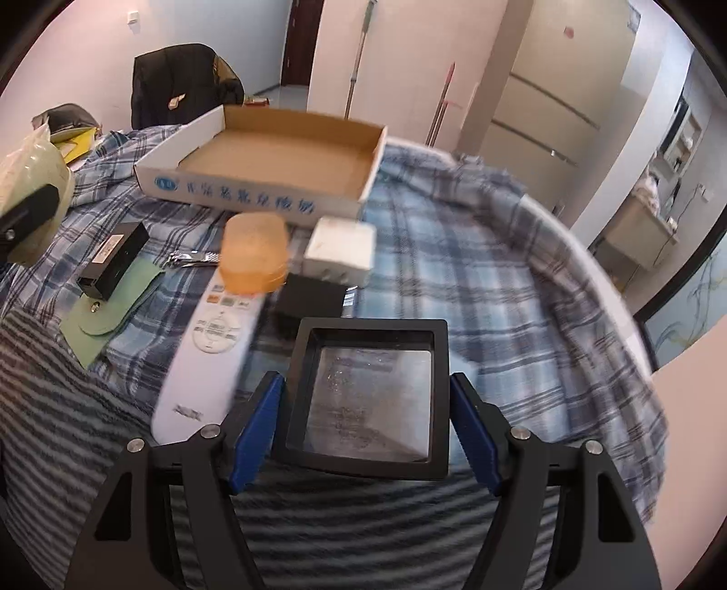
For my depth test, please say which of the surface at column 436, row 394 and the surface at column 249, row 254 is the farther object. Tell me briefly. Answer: That would be the surface at column 249, row 254.
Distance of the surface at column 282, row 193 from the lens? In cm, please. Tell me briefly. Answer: Somewhere near 20.0 cm.
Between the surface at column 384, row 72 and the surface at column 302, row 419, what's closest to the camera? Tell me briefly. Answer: The surface at column 302, row 419 is the nearer one.
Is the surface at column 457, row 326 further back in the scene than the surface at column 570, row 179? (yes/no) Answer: no
